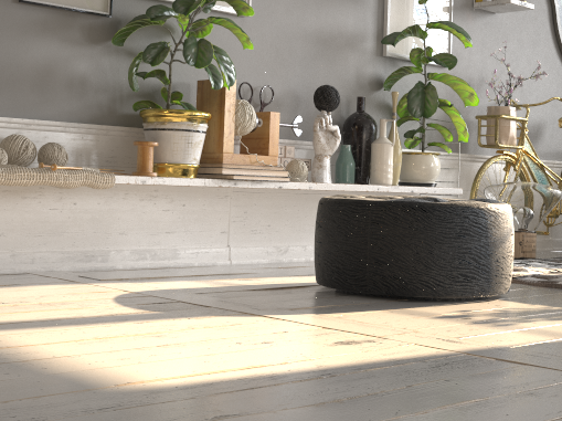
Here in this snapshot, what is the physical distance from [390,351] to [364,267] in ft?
3.47

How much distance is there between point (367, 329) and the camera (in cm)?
262

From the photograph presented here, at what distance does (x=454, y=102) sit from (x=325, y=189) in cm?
150

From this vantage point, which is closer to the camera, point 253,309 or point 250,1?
point 253,309

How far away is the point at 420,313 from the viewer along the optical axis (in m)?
3.02

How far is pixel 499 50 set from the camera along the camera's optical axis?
5716 mm

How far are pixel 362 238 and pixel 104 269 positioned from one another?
1.26m

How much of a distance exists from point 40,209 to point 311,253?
153 cm

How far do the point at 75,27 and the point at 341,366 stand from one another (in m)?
2.36

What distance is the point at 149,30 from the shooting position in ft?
13.8

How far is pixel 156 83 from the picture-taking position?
4.25m

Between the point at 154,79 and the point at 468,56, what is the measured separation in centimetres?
231

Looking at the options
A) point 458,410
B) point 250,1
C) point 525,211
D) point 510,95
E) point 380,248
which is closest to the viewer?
point 458,410

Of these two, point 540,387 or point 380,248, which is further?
point 380,248

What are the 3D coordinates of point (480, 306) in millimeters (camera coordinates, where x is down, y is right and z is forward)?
(316, 660, 3244)

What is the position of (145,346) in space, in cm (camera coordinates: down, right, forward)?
(31, -31, 227)

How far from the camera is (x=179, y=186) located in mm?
4366

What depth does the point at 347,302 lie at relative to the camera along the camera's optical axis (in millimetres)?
3237

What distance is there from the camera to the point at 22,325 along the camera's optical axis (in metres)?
2.52

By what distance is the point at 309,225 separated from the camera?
16.2 ft

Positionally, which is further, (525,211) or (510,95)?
(510,95)

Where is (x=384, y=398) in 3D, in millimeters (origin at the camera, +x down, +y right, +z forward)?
(339, 189, 1801)

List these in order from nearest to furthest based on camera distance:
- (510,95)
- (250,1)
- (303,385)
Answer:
(303,385)
(250,1)
(510,95)
